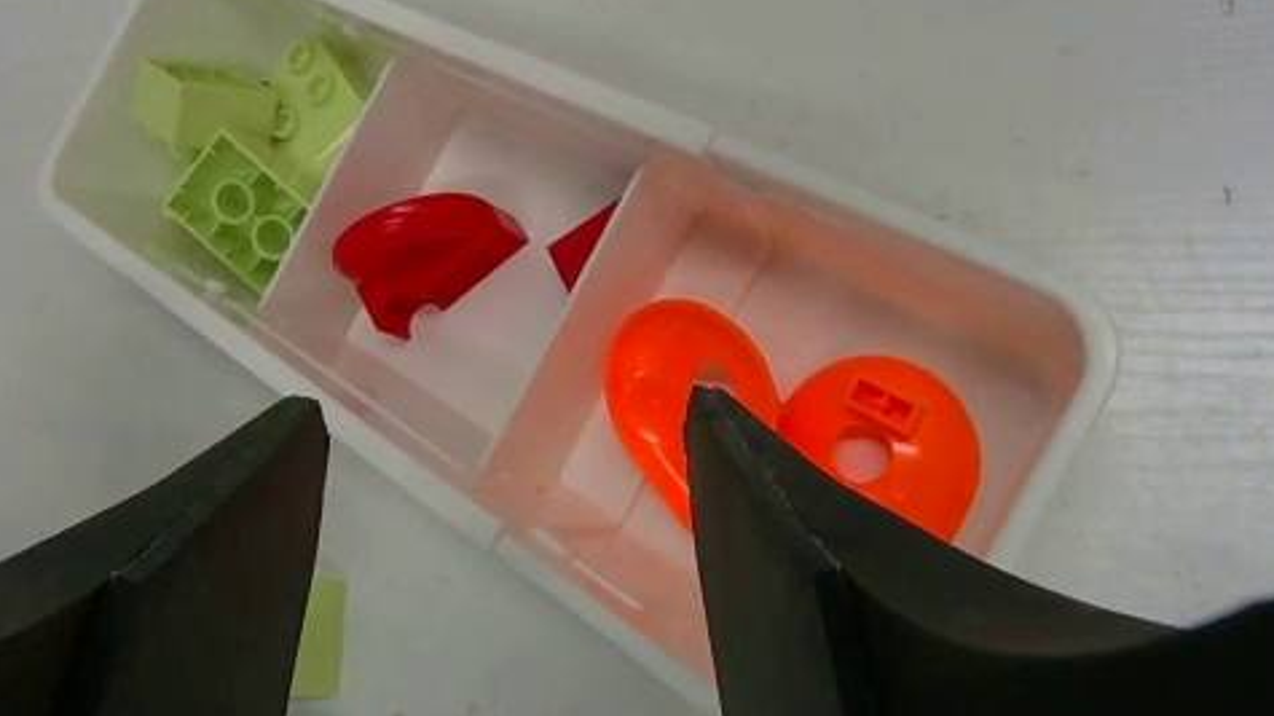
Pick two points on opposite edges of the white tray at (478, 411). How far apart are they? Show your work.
Real span ≈ 9.7 cm
Opposite edges: (445, 516), (666, 111)
Apparent span = √((666 − 445)² + (516 − 111)²) = 461 px
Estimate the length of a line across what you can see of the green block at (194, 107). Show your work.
Real span ≈ 4.4 cm
Opposite edges: (132, 101), (274, 115)
Apparent span = √((274 − 132)² + (115 − 101)²) = 143 px
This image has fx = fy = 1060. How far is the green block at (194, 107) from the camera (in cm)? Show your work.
Depth = focal length × real span / apparent span = 1060 × 4.4 / 143 = 32.6 cm
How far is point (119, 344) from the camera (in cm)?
37.9
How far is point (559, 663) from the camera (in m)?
0.271
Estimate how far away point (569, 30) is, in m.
0.318
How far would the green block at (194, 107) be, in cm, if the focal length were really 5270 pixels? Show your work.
Depth = focal length × real span / apparent span = 5270 × 4.4 / 143 = 162.2 cm
